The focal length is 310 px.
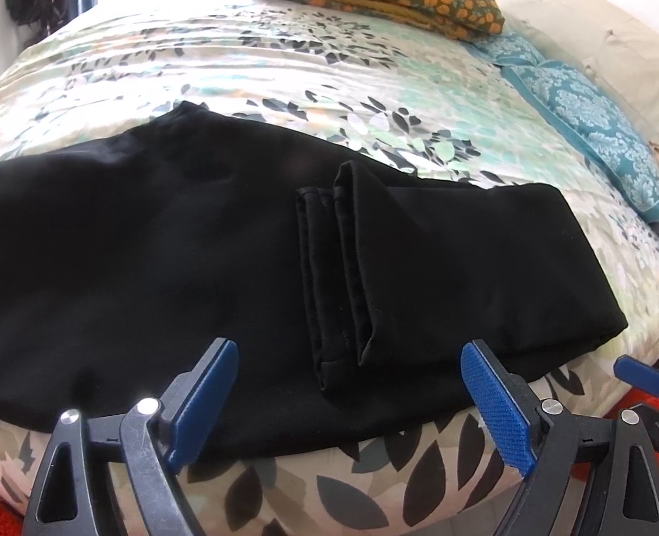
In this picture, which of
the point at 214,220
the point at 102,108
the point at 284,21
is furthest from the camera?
the point at 284,21

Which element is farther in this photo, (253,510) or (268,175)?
(268,175)

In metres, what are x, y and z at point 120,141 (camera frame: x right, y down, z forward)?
(-0.157, -0.091, 0.176)

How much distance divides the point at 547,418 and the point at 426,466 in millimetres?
97

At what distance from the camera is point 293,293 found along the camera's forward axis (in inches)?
6.49

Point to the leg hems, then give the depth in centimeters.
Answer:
(342, 277), 16.6 centimeters

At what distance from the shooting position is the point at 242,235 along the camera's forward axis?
6.88 inches

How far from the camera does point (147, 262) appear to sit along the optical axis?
151mm

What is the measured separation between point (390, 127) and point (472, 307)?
0.771 feet

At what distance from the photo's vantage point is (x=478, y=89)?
52.0cm

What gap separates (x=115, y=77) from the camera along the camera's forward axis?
27.7 cm

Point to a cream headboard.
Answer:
(626, 47)

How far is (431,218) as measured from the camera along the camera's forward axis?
19.4 cm

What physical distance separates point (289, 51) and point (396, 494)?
544mm

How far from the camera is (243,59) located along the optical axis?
1.137ft

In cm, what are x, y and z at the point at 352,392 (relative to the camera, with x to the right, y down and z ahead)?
(1.1, 6.2, 14.4)

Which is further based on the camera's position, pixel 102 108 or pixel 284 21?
pixel 284 21

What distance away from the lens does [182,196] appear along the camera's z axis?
17.6 cm

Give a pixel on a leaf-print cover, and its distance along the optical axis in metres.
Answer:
[302,77], 0.347 metres

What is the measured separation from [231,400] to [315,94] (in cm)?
33.1
